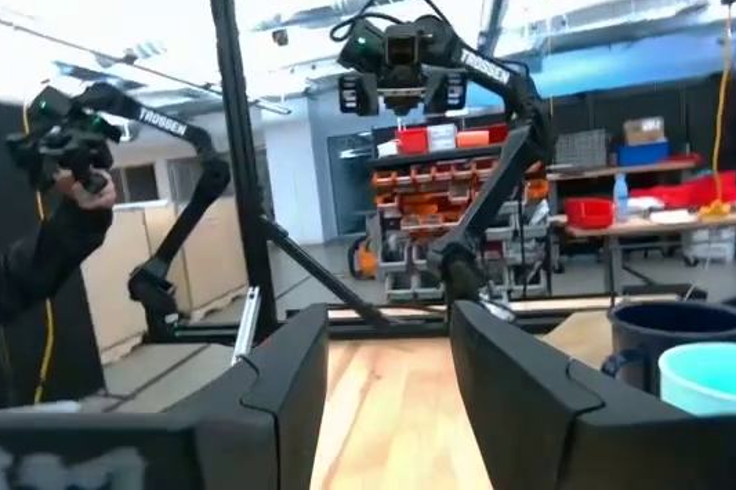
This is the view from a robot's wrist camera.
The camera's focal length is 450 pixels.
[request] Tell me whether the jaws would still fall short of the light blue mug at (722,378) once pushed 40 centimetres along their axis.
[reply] No
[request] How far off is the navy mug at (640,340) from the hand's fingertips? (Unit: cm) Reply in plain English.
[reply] The distance separating the navy mug at (640,340) from the fingertips is 34.4 centimetres.
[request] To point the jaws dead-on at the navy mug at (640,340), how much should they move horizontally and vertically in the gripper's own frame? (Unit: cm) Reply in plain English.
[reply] The sideways and vertical offset from the gripper's axis to the navy mug at (640,340) is 22.8 centimetres to the right and 14.4 centimetres down.
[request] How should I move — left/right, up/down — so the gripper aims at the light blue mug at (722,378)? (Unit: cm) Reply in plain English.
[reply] Before approaching the light blue mug at (722,378), the arm must first move 24.4 centimetres to the right and 13.5 centimetres down.
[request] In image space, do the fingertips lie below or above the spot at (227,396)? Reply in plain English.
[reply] In the photo, the fingertips are above the spot at (227,396).
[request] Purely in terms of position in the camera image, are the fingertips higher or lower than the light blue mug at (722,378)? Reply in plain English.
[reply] The fingertips are higher in the camera image.
